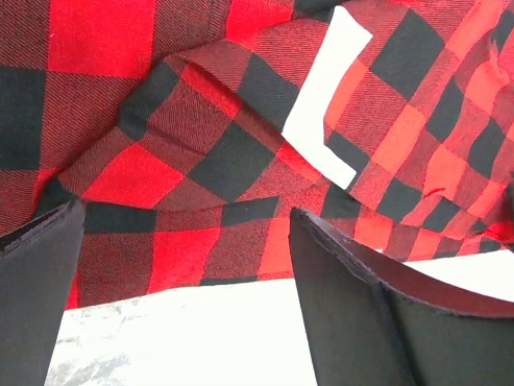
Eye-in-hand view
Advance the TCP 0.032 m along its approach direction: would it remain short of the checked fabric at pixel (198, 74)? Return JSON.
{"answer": true}
